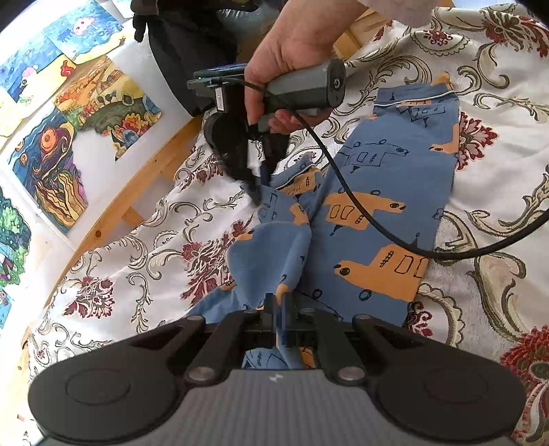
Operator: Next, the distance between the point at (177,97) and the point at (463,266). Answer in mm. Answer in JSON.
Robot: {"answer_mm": 783}
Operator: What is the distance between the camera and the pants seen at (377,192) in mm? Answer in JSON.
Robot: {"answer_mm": 237}
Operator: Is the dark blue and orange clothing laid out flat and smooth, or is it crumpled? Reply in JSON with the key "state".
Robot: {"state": "crumpled"}
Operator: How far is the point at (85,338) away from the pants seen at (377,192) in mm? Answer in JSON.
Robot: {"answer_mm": 576}
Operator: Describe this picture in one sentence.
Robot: A dark blue garment with orange patches lies on a cream cloth with a floral pattern, with a black gripper in the foreground, a person's hand holding another black device above the garment, and colourful pictures on the wall to the left.
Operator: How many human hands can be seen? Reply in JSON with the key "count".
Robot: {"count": 1}
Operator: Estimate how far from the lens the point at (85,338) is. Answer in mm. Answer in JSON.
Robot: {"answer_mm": 382}
